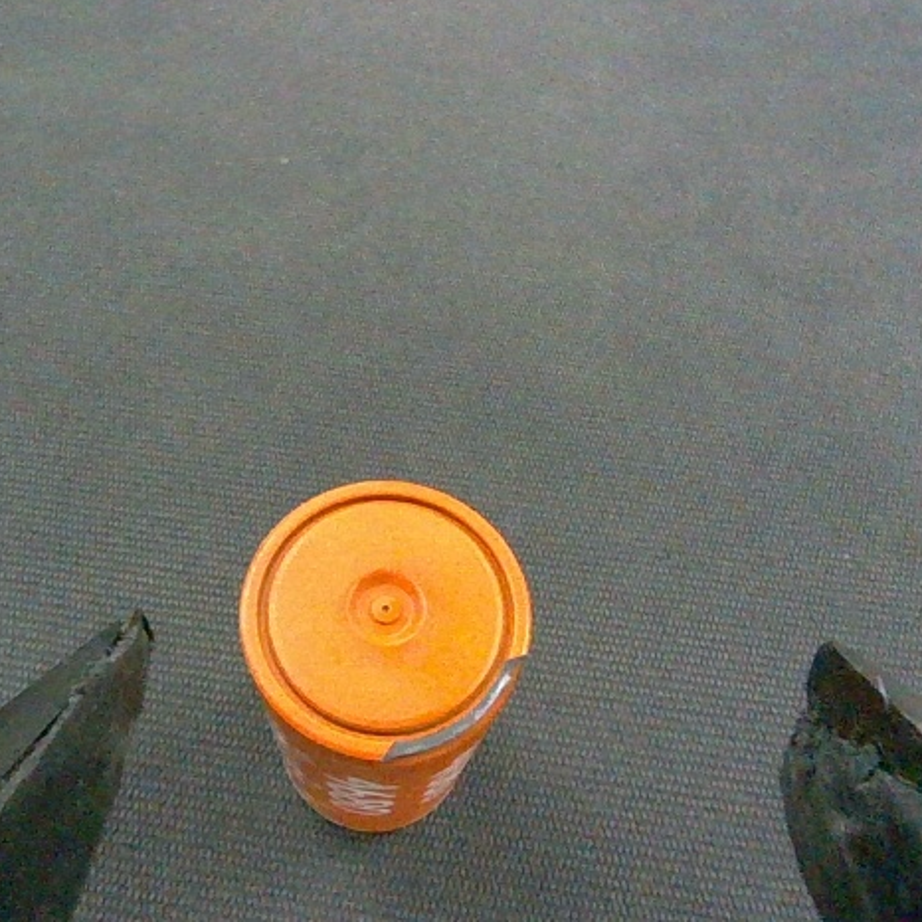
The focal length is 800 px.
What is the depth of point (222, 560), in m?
0.216
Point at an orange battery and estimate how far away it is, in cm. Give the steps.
Position in the image: (384, 596)
Opposite edges: (263, 696), (529, 599)
Apparent size = √((529 - 263)² + (696 - 599)²) = 283 px
True size ≈ 4.3 cm
Distance from the camera = focal length · true size / apparent size = 800 · 4.3 / 283 = 12.2 cm
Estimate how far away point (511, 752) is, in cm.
19.0
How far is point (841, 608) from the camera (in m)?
0.216
